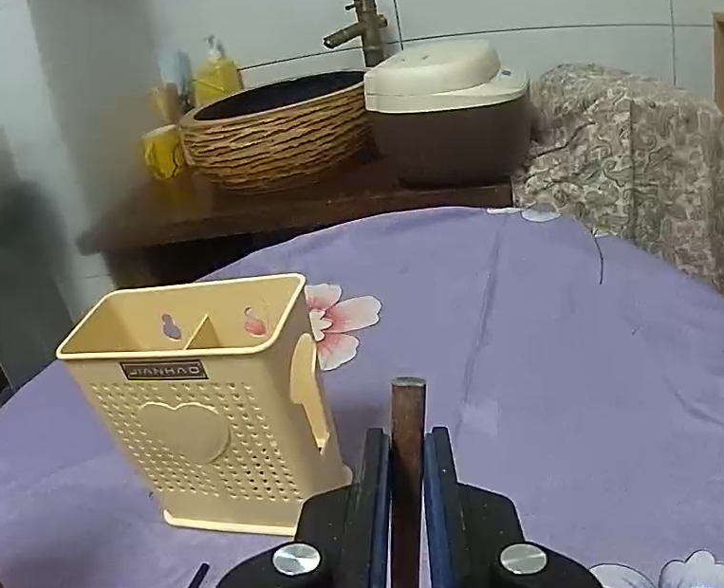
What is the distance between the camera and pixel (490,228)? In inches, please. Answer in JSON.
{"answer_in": 25.1}
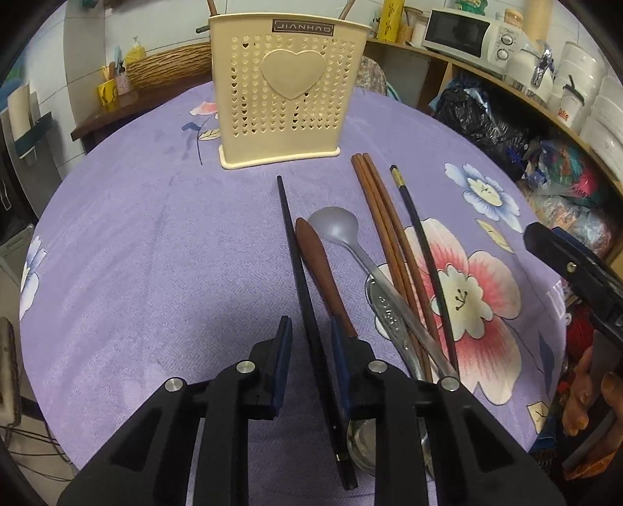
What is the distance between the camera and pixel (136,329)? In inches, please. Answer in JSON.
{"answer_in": 4.5}
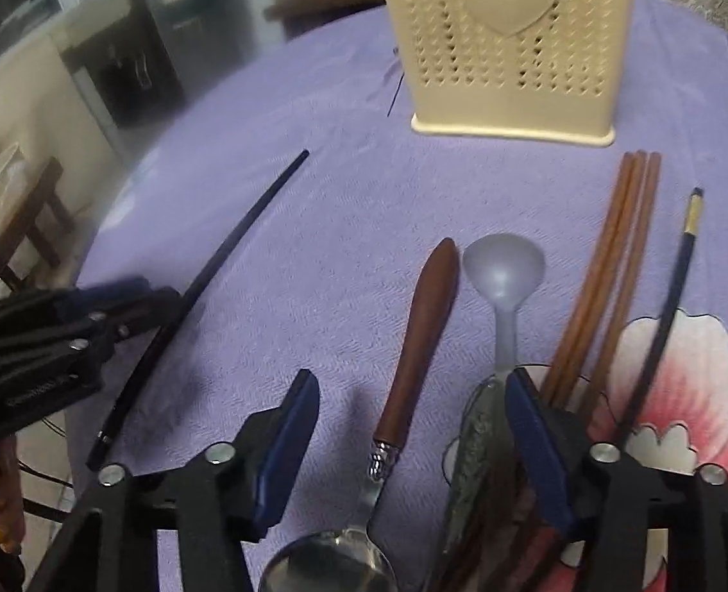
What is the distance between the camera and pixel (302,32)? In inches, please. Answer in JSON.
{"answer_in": 32.5}
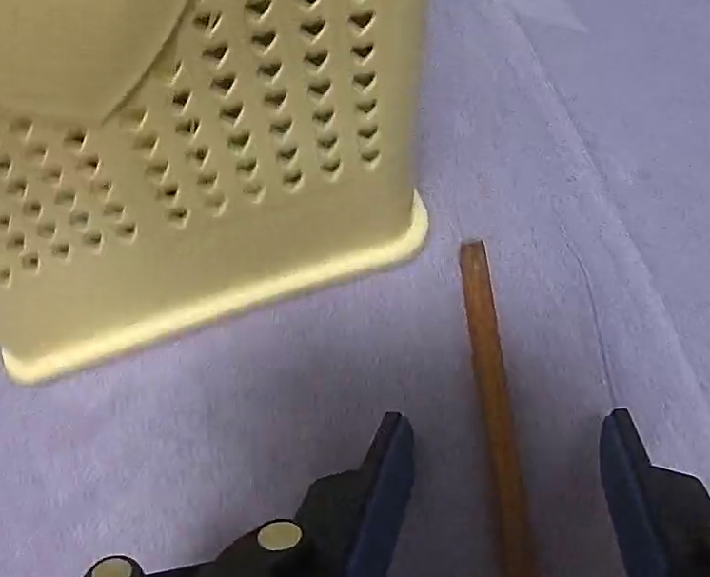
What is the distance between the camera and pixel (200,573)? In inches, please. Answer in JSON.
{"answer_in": 3.2}
